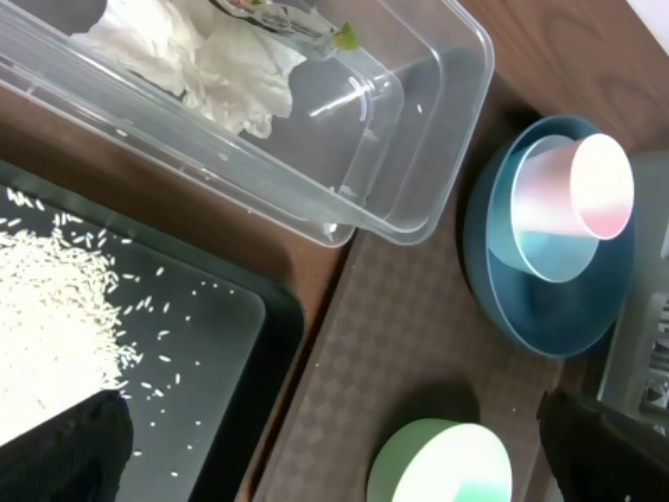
Kindly provide the distance between the point at column 411, row 181 and the pink cup near column 581, row 188.
147 mm.

How much distance separates the camera from the pink cup near column 581, row 188?
322 mm.

What's the camera's distance to the point at column 266, row 424?
282 mm.

From this vantage point, how far off is the small pale bowl near column 552, row 258?
370 mm.

Tell me whether the point at column 411, row 181 is closer to the camera than the point at column 548, row 222. Answer yes or no.
Yes.

I'd like the distance from the camera to the point at column 326, row 320.
323 mm.

Would the point at column 254, row 424 be more than 200 mm from the camera in this shot? Answer yes or no.
Yes.

Based on this photo, what's the distance between the point at column 266, row 424 and the small pale bowl near column 552, row 258?
259 mm.

